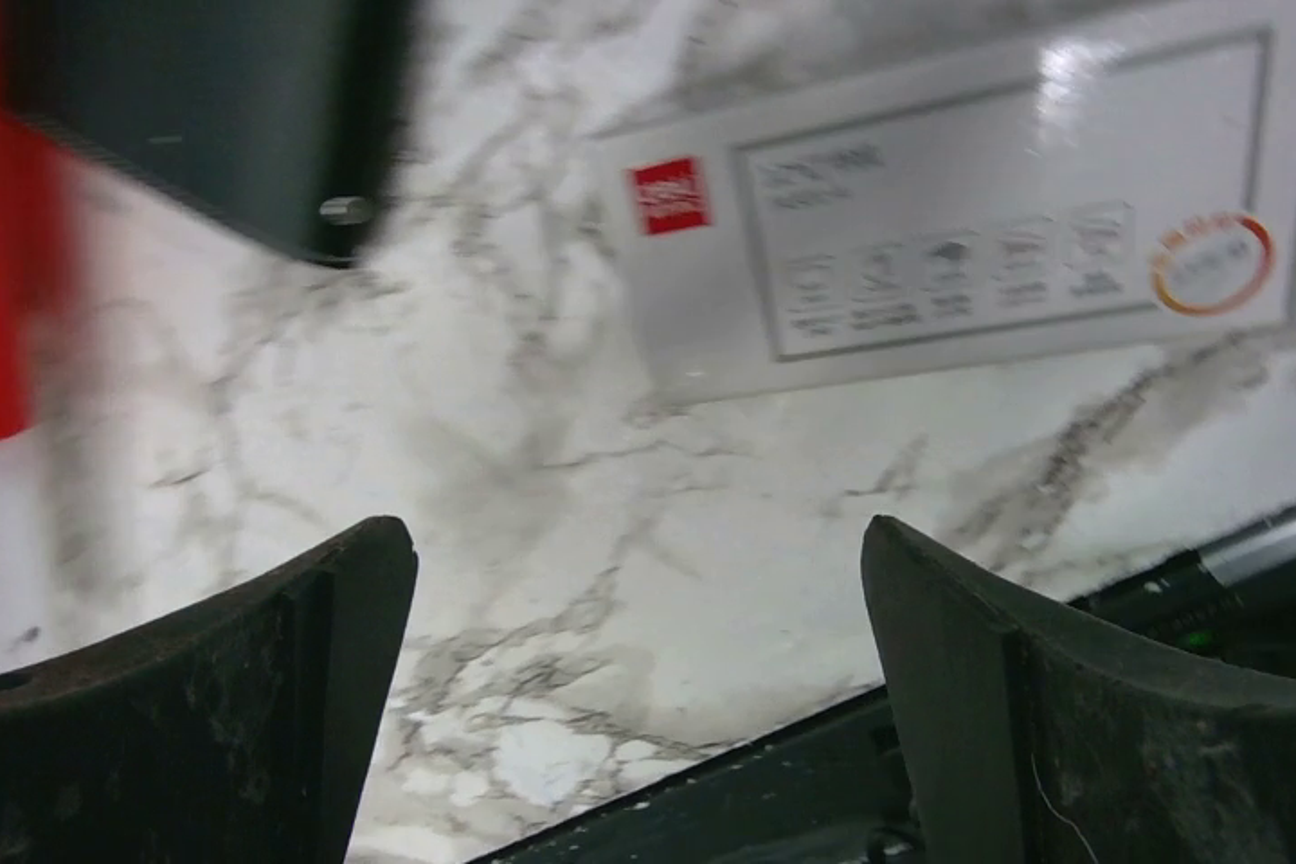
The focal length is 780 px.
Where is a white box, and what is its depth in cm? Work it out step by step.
Location: (1041, 193)
Endpoints: (957, 53), (999, 359)
Span in pixels = √((999 − 957)² + (359 − 53)²) = 309 px
True span ≈ 6.6 cm
Depth = focal length × true span / span in pixels = 780 × 6.6 / 309 = 16.7 cm
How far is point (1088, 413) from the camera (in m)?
0.180
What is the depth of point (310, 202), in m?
0.169
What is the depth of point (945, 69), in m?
0.149
